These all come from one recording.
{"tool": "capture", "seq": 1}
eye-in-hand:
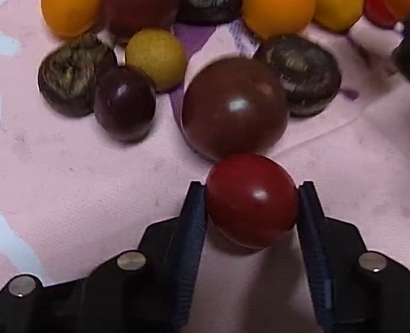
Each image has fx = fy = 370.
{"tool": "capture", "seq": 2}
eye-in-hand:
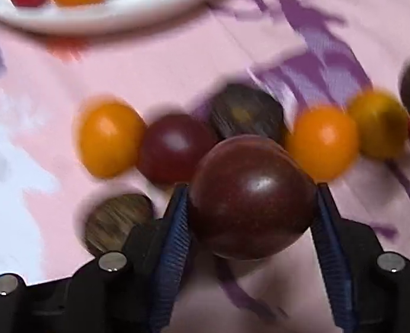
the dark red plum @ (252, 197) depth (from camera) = 3.7 inches
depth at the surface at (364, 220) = 6.7 inches
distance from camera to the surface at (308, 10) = 10.0 inches
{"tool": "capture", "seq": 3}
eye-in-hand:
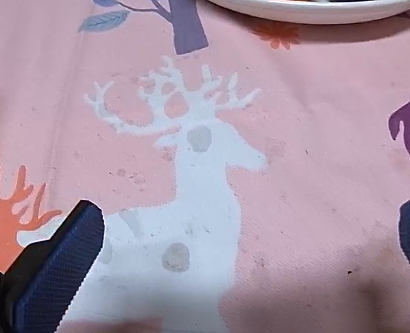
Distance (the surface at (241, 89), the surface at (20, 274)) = 6.4 inches
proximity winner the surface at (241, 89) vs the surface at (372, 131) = The surface at (372, 131)
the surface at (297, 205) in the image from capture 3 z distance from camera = 6.5 inches
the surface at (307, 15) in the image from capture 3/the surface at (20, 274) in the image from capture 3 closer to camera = The surface at (20, 274) in the image from capture 3
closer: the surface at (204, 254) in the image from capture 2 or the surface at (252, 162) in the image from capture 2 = The surface at (252, 162) in the image from capture 2
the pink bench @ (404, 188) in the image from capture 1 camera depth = 5.8 inches
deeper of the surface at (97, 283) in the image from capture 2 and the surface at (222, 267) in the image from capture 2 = The surface at (222, 267) in the image from capture 2
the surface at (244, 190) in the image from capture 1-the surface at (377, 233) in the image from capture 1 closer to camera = The surface at (244, 190) in the image from capture 1
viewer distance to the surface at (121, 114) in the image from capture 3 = 8.3 inches
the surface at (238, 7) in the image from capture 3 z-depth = 8.6 inches
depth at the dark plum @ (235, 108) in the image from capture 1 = 4.7 inches
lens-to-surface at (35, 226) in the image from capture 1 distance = 5.0 inches
